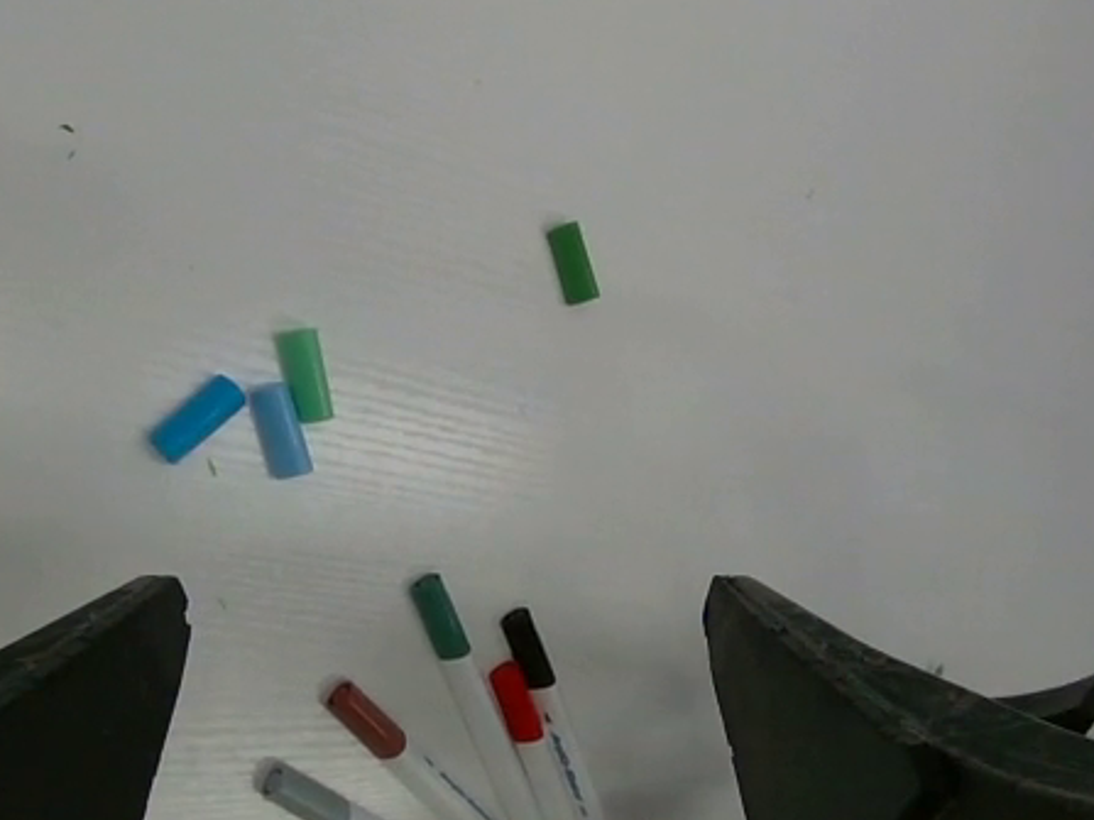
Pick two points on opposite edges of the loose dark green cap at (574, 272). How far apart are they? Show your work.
Actual size ~ 3.1 cm
Edge pixels: (560, 223), (584, 303)
Size in pixels = sqrt((584 - 560)**2 + (303 - 223)**2) = 84 px
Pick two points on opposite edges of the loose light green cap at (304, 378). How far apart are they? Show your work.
Actual size ~ 3.1 cm
Edge pixels: (293, 328), (314, 421)
Size in pixels = sqrt((314 - 293)**2 + (421 - 328)**2) = 95 px
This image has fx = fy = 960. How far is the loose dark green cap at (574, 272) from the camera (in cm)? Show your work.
Distance from the camera = focal length * actual size / size in pixels = 960 * 3.1 / 84 = 35.4 cm
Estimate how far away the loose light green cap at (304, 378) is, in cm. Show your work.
Distance from the camera = focal length * actual size / size in pixels = 960 * 3.1 / 95 = 31.3 cm
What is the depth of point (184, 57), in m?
0.290
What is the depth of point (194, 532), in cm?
30.0
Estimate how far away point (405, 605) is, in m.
0.341
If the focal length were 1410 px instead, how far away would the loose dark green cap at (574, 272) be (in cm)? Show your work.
Distance from the camera = focal length * actual size / size in pixels = 1410 * 3.1 / 84 = 52.0 cm
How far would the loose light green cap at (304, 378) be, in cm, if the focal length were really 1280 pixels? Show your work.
Distance from the camera = focal length * actual size / size in pixels = 1280 * 3.1 / 95 = 41.8 cm
